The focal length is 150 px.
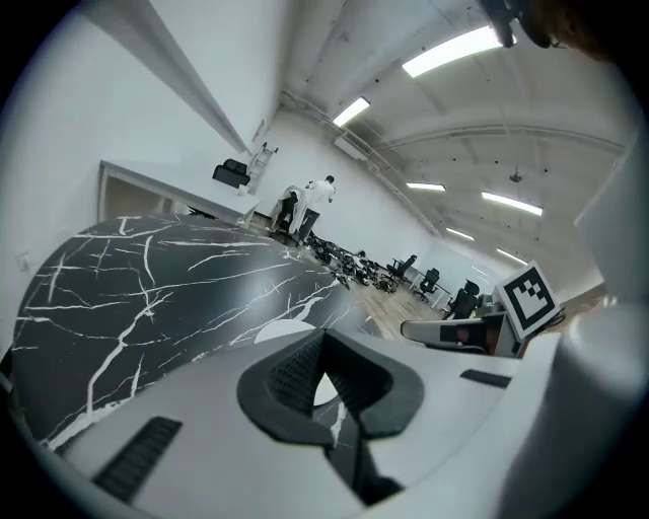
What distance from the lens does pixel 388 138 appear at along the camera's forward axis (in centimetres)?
302.8

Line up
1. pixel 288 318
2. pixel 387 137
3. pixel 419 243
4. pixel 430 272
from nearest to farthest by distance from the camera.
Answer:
1. pixel 288 318
2. pixel 387 137
3. pixel 430 272
4. pixel 419 243

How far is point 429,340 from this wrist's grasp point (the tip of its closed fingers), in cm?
13.2

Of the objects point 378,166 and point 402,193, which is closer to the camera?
point 378,166

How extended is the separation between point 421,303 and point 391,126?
4.690 meters

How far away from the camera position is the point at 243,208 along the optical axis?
2.520 ft

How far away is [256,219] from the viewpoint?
348.6 cm

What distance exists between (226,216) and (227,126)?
192.0 centimetres

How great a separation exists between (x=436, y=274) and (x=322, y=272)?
5117 mm

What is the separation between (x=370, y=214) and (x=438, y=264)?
3.401m

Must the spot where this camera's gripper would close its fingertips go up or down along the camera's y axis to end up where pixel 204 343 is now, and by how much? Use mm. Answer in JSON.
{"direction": "down", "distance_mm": 63}

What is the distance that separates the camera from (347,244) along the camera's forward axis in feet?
16.174

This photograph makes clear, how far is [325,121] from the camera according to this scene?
2.981 meters

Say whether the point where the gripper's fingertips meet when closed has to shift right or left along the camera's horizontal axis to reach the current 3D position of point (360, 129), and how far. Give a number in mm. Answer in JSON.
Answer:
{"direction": "right", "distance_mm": 927}

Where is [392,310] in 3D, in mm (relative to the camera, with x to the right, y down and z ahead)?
(1279, 1000, 2572)

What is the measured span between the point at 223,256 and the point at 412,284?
5868mm

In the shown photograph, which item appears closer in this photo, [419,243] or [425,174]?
[425,174]

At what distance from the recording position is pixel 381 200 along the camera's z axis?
15.403ft

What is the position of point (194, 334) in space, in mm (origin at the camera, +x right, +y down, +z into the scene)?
(-176, 107, 159)

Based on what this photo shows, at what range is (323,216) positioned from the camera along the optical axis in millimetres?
4377

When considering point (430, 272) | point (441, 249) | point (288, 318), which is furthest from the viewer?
point (441, 249)

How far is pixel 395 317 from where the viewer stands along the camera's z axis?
7.766ft

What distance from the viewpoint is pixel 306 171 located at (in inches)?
148.85

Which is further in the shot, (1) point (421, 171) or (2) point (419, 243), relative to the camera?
(2) point (419, 243)

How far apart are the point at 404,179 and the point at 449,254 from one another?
11.412 feet

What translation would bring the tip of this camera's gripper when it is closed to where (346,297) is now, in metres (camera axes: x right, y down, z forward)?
(0.071, 0.086, 0.394)

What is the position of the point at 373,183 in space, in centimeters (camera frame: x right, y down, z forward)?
(159.0, -227.8, 441.9)
